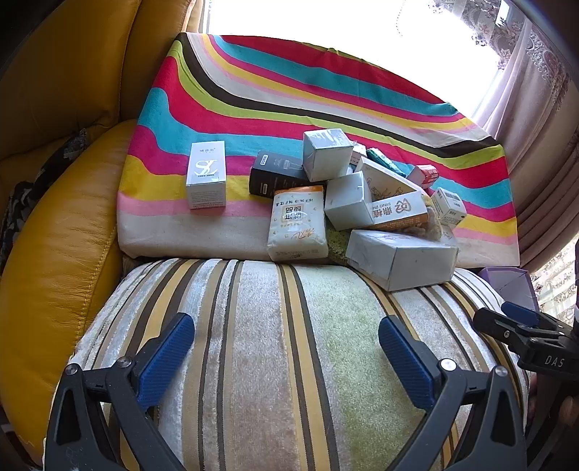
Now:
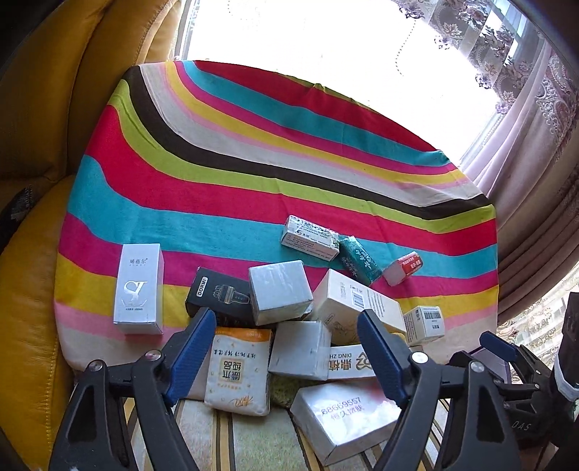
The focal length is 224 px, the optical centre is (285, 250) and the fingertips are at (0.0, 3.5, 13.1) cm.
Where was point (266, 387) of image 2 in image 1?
[324, 224]
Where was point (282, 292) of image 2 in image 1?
[331, 142]
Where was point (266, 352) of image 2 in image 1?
[321, 198]
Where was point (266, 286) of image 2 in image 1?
[319, 139]
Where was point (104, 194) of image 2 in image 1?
[167, 119]
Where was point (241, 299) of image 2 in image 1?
[296, 167]
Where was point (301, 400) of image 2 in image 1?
[356, 236]
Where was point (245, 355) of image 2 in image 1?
[304, 201]
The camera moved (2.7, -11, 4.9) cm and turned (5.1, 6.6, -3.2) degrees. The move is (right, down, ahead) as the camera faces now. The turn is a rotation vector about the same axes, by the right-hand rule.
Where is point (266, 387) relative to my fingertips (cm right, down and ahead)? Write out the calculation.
In image 1: (324, 224)
Lens distortion: too large to triangulate
Estimated depth: about 14.9 cm
Right of the camera: about -1.5 cm
Down from the camera: about 10.6 cm
Offset = (right, down, depth) - fingertips = (-1.5, 10.6, 14.9) - (0.0, 3.5, 13.1) = (-1.5, 7.1, 1.8) cm
If I closed now, would that point be between the fingertips? no
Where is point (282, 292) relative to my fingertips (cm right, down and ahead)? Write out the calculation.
In image 1: (331, 142)
Lens distortion: too large to triangulate
Estimated depth: about 15.0 cm
Right of the camera = (x - centre x) * depth / focal length = (282 - 285) * 15.0 / 224 = -0.2 cm
Down from the camera = (y - centre y) * depth / focal length = (292 - 250) * 15.0 / 224 = 2.8 cm
Offset = (right, down, depth) - fingertips = (-0.2, 2.8, 15.0) - (0.0, 3.5, 13.1) = (-0.2, -0.7, 1.9) cm
If I closed now, would that point be between the fingertips? no
